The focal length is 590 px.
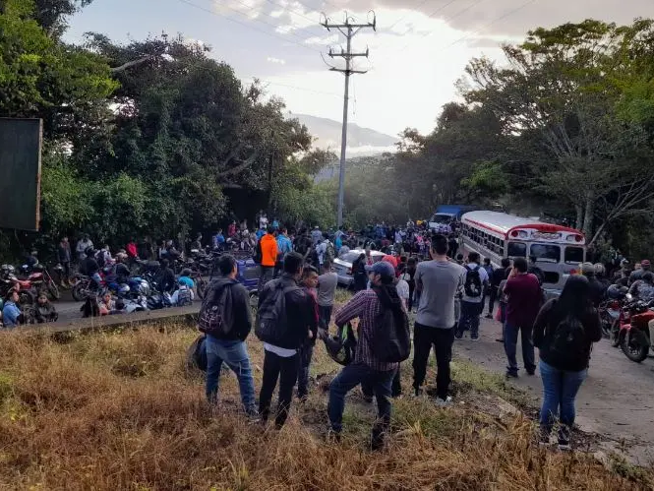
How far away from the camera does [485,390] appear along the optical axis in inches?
277

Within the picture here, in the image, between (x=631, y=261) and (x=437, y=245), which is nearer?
(x=437, y=245)

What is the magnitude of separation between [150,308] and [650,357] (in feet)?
30.5

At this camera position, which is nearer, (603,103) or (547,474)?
(547,474)

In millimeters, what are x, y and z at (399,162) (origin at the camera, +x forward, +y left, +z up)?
(41424, -5059, 5750)

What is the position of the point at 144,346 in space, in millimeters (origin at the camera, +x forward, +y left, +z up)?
(6930, 2144, -1187)

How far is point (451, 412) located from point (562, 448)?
986 millimetres

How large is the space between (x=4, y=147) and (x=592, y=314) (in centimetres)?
511

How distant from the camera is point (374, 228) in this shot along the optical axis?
32.1m

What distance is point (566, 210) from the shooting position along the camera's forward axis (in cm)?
2806

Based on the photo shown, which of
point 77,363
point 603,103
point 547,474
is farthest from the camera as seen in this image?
point 603,103

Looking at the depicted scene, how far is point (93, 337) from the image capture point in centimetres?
724

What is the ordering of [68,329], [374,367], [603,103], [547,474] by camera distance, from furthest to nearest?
[603,103] > [68,329] > [374,367] > [547,474]

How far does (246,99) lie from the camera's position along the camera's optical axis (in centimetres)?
2508

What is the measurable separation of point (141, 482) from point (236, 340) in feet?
5.72

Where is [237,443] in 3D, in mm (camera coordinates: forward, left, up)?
(4221, 638, -1408)

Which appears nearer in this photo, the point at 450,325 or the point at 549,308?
the point at 549,308

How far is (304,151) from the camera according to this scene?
33422 mm

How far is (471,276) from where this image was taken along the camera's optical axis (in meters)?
10.6

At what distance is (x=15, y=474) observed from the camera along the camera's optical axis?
3.78 m

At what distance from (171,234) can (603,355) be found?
52.2 ft

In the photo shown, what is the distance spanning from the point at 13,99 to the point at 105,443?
1500cm

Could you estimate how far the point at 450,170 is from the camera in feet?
120
